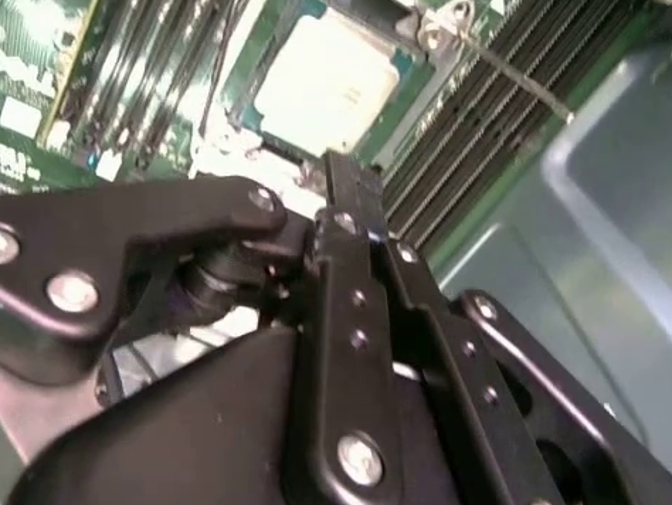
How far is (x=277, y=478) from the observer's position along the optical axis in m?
0.065

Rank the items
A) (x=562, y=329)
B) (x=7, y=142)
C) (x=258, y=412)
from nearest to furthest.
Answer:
(x=258, y=412), (x=562, y=329), (x=7, y=142)

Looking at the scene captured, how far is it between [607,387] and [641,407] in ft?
0.040

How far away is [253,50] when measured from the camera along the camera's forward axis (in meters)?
0.196

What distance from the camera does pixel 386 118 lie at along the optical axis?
0.707ft

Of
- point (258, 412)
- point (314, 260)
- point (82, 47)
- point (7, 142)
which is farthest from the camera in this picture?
point (7, 142)

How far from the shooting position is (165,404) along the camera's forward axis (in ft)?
0.215

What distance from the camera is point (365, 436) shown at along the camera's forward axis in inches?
2.68

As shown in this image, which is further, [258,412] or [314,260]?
[314,260]

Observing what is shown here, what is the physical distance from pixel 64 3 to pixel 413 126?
13.4 centimetres

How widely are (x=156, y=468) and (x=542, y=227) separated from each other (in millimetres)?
187

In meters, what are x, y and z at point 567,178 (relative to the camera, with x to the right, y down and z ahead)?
(0.089, -0.029, 0.219)

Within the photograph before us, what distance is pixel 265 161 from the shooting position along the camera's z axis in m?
0.216

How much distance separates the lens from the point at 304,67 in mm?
195

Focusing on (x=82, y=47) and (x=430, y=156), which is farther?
(x=430, y=156)

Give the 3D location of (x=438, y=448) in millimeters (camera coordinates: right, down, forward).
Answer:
(15, 28, 84)

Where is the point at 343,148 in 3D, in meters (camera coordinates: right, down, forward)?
(0.003, -0.040, 0.214)

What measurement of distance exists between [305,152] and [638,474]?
154 mm

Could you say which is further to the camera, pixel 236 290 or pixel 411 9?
pixel 411 9

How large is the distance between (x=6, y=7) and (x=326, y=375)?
18.4cm

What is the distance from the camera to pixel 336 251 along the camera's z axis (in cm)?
11.1

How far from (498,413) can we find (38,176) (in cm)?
20.4

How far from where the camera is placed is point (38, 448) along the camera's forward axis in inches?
2.36
